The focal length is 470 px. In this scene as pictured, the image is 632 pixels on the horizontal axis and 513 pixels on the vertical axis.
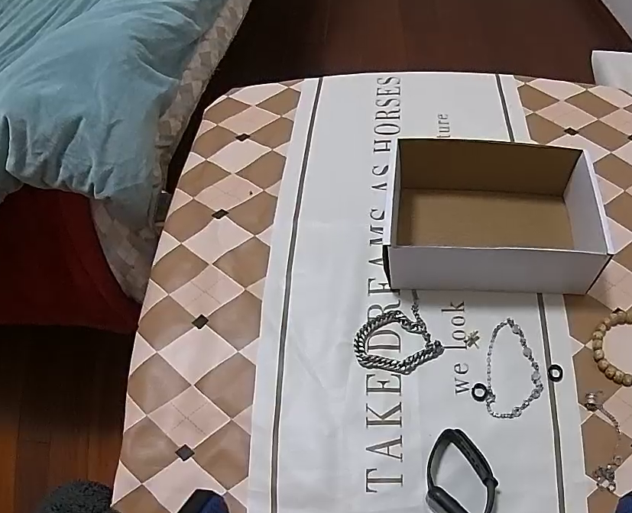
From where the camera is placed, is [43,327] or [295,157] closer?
[295,157]

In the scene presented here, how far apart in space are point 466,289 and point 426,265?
0.053 m

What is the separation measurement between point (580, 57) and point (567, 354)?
1.329 meters

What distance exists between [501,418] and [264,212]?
301mm

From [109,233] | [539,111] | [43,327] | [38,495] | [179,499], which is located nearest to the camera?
[179,499]

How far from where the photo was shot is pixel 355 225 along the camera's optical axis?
0.449 m

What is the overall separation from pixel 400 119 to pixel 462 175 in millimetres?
130

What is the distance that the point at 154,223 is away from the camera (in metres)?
0.586

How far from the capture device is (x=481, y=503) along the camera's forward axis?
11.58 inches

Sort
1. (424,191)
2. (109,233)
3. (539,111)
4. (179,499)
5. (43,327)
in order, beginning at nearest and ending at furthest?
(179,499) → (424,191) → (539,111) → (109,233) → (43,327)

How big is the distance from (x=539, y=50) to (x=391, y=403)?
4.523 ft

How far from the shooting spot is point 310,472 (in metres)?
0.333

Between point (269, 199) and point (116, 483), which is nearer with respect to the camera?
point (116, 483)

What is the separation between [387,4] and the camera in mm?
1542

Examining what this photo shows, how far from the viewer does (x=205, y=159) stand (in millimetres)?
545

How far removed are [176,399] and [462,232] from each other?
299 mm

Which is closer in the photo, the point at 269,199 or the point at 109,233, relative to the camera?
the point at 269,199

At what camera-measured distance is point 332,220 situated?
457 millimetres

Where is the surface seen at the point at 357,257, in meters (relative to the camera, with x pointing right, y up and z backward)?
(0.038, -0.001, -0.429)

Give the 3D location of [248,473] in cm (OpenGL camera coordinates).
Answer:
(-5.9, -16.7, -34.2)

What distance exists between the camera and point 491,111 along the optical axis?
1.672 feet

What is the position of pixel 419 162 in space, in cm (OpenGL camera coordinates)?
(9.3, 9.0, -42.5)

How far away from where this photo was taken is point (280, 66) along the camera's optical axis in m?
1.400
